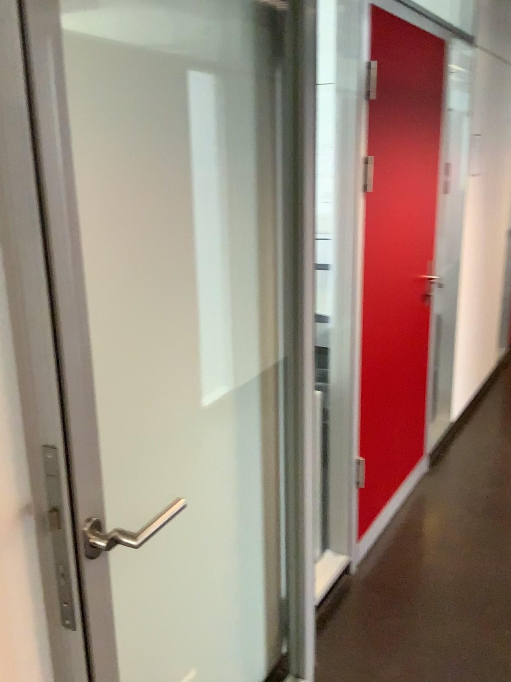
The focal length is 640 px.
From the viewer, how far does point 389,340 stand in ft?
9.26

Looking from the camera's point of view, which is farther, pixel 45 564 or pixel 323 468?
pixel 323 468

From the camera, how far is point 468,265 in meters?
3.95

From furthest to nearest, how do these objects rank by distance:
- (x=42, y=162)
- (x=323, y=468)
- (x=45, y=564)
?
(x=323, y=468) → (x=45, y=564) → (x=42, y=162)

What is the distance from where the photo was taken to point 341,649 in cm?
219

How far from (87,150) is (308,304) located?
0.78 m

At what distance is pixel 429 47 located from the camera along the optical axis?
277 centimetres

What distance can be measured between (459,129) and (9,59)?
3071 millimetres

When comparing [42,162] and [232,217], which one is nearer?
[42,162]

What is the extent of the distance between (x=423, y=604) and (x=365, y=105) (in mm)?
1816

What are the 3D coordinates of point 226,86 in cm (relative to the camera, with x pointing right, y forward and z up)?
(-7, 148, 59)

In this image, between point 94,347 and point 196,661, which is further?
point 196,661

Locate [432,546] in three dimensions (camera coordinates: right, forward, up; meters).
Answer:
(0.75, 2.77, -0.87)

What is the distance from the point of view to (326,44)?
6.57 feet

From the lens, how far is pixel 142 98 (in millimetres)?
1235

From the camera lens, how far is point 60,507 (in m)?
1.00

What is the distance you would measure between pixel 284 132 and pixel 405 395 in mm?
1771

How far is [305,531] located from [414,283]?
4.83ft

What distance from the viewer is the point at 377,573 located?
259 centimetres

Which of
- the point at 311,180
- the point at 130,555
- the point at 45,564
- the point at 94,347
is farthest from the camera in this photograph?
the point at 311,180

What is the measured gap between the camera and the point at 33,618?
1.17 meters

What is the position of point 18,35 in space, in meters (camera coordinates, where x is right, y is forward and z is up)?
(-0.30, 0.81, 0.39)

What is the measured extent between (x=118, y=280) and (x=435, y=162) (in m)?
2.25
